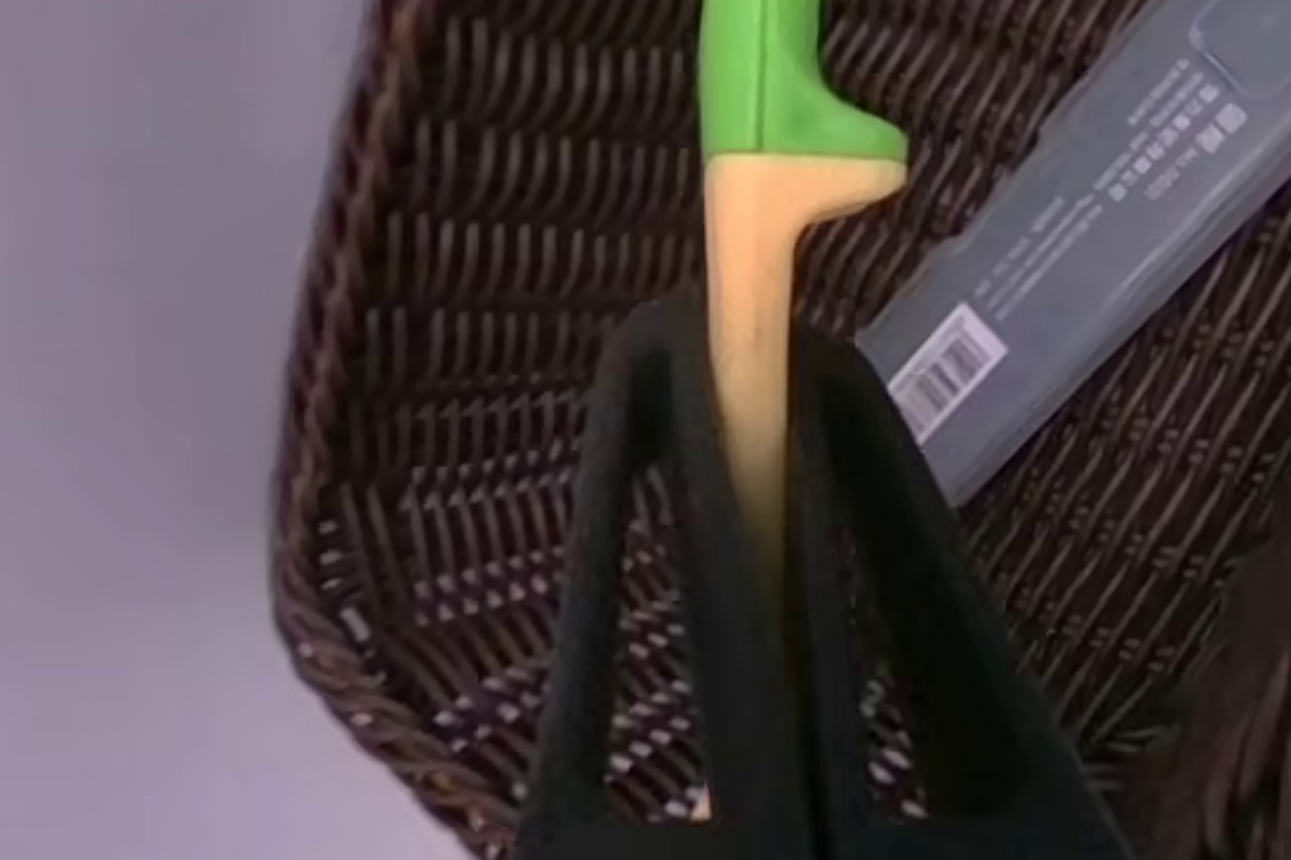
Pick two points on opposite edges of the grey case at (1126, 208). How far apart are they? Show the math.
True size ≈ 3.6 cm
Endpoints: (1040, 130), (1196, 271)
Size in pixels = √((1196 − 1040)² + (271 − 130)²) = 210 px
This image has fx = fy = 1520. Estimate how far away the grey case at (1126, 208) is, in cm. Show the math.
Distance = focal length × true size ÷ size in pixels = 1520 × 3.6 ÷ 210 = 26.1 cm
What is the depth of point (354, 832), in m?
0.406
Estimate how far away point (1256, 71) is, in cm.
24.4
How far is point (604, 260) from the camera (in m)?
0.321
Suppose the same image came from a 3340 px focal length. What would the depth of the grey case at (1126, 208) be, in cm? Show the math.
Distance = focal length × true size ÷ size in pixels = 3340 × 3.6 ÷ 210 = 57.3 cm
